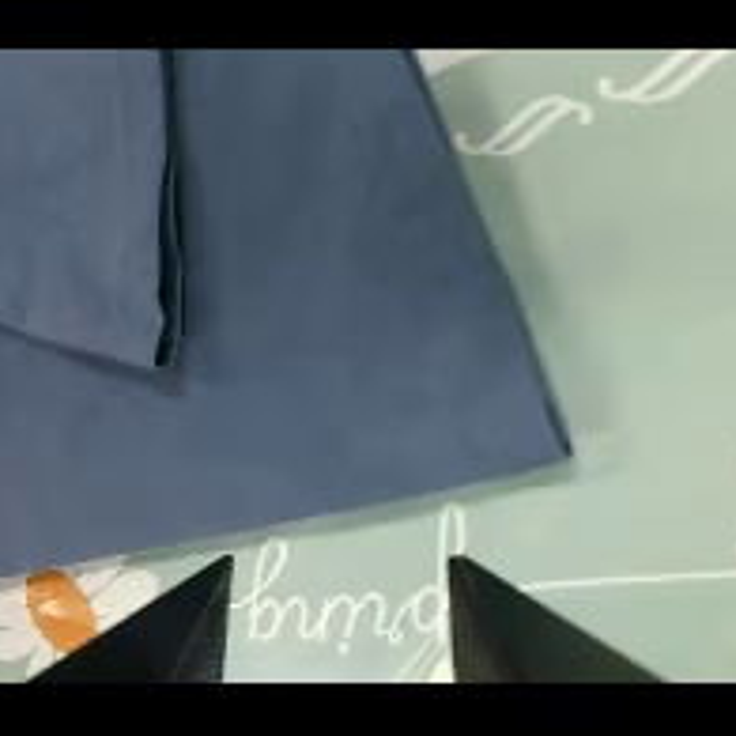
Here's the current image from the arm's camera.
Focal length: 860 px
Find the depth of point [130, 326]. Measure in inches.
The depth at point [130, 326] is 11.5 inches.

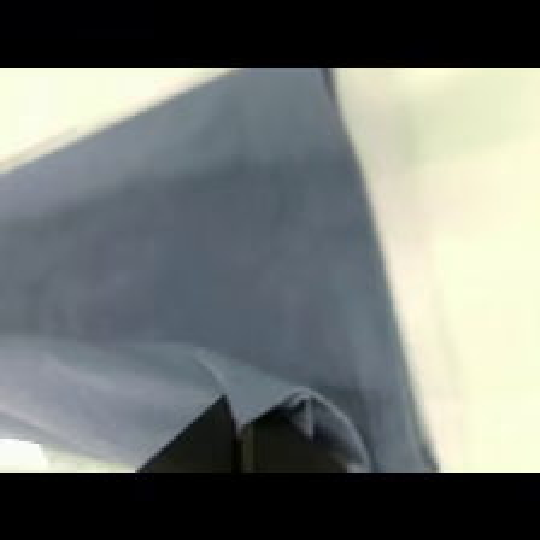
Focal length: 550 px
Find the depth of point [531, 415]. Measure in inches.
The depth at point [531, 415] is 7.5 inches.

